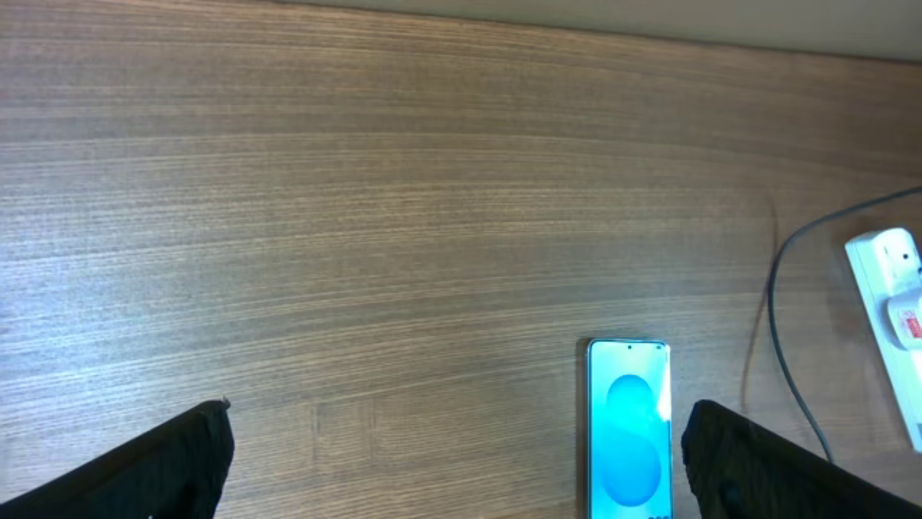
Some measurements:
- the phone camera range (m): 0.35
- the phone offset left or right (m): right by 0.13
